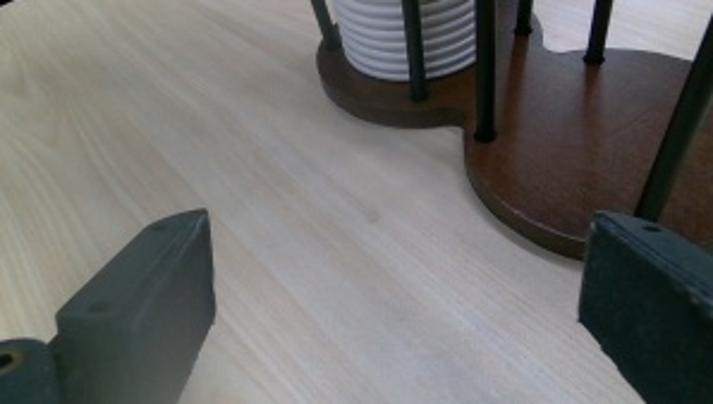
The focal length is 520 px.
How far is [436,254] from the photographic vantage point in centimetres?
17.9

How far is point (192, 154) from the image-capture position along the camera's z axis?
0.242 m

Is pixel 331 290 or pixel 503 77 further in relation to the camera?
pixel 503 77

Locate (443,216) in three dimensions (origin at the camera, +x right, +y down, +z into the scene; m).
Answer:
(0.032, 0.005, 0.190)

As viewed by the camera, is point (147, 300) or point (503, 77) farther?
point (503, 77)

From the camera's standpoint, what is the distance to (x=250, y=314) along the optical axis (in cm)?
17.6

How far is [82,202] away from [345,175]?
121mm

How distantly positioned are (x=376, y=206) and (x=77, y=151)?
0.163 m

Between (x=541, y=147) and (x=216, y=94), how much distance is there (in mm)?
167

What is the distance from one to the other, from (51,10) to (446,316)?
0.396 metres

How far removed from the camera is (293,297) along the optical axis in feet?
0.582

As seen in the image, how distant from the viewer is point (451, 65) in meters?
0.225

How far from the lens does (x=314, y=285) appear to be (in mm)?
179

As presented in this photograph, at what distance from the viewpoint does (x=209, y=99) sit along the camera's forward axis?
271 millimetres

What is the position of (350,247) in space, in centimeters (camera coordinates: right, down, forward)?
(-0.2, 1.7, 18.8)

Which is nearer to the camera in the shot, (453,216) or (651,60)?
(453,216)

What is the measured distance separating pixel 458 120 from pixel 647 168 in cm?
7.4

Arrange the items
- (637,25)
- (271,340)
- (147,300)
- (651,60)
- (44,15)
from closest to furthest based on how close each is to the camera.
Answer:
(147,300) → (271,340) → (651,60) → (637,25) → (44,15)

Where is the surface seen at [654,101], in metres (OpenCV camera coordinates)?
(0.112, -0.038, 0.196)

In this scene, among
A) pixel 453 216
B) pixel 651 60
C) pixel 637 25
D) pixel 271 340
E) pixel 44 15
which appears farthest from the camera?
pixel 44 15

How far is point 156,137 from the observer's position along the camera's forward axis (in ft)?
0.839

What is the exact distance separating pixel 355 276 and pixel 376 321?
2.0 cm

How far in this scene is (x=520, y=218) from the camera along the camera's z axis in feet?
0.565
